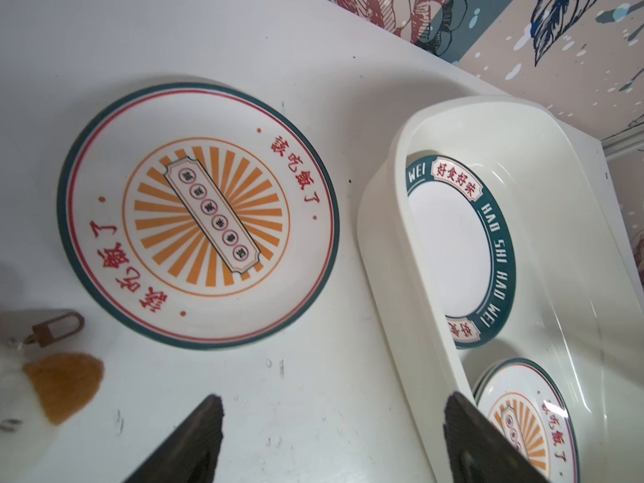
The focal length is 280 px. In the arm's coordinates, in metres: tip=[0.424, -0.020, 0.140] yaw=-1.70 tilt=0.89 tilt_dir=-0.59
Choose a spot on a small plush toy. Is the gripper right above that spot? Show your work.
Small plush toy: at (4, 400)
Spot straight below the gripper: (244, 373)
Error right in the image ~ -0.109 m
Error up in the image ~ -0.002 m
Image right, in the arm's axes = (cos(yaw), sin(yaw)) = (cos(-1.70), sin(-1.70)) = (-0.129, -0.992)
Image up, in the arm's axes = (-sin(yaw), cos(yaw)) = (0.992, -0.129)
Move = error right * image right + error up * image up = -0.109 * (-0.129, -0.992) + (-0.002) * (0.992, -0.129) = (0.012, 0.108) m
Target = tip + move = (0.424, -0.020) + (0.012, 0.108) = (0.436, 0.088) m
Length of the move = sqrt(0.012**2 + 0.108**2) = 0.109 m
Lined up (within 0.02 m)? 0.109 >= 0.02, so no
